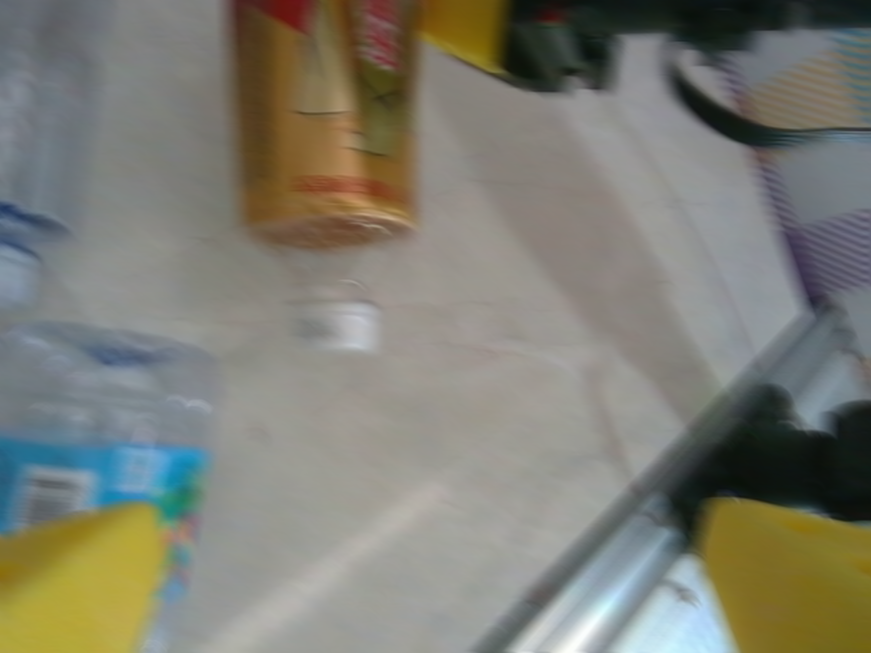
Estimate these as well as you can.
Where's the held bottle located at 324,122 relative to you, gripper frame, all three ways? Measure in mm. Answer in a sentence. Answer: 34 mm left, 56 mm up and 117 mm forward to get there.
